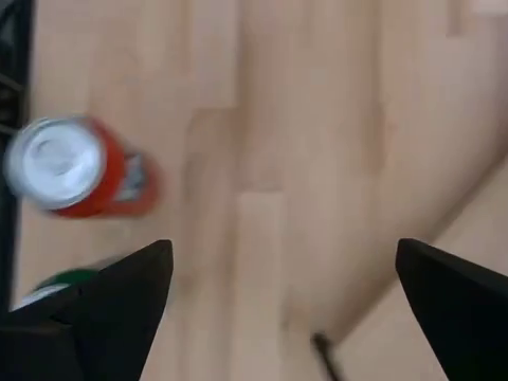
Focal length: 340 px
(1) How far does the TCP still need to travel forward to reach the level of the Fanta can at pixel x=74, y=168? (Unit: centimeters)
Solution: 9.1 cm.
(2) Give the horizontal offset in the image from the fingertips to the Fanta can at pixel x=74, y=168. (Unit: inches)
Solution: For the Fanta can at pixel x=74, y=168: 4.5 in to the left.
